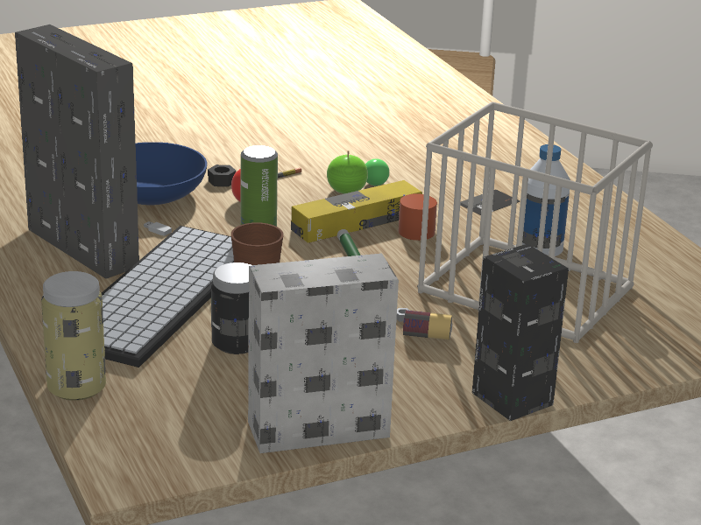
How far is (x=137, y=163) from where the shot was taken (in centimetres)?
241.9

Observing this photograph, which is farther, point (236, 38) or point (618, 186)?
point (236, 38)

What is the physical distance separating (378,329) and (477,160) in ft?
1.162

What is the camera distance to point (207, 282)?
2092 millimetres

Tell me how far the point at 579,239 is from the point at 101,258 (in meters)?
0.703

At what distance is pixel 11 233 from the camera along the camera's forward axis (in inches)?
88.19

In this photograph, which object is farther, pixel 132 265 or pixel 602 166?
pixel 602 166

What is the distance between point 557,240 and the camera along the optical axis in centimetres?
222.3

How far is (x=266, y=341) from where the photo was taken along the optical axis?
1699mm

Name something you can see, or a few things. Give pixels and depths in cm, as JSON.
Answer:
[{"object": "nut", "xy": [221, 175], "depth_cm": 239.8}, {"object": "jar", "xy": [230, 308], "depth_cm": 192.3}]

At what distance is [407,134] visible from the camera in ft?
8.599

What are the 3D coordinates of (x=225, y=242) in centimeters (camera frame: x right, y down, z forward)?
(-17.8, -2.8, 219.9)

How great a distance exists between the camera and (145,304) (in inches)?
79.95

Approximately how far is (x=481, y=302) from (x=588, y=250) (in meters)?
0.197

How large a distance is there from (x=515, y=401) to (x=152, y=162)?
0.844m

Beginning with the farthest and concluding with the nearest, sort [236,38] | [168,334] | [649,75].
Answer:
[649,75] → [236,38] → [168,334]

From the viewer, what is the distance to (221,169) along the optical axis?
242.7 cm

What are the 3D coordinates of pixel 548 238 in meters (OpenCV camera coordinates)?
(0.285, -0.035, 2.215)
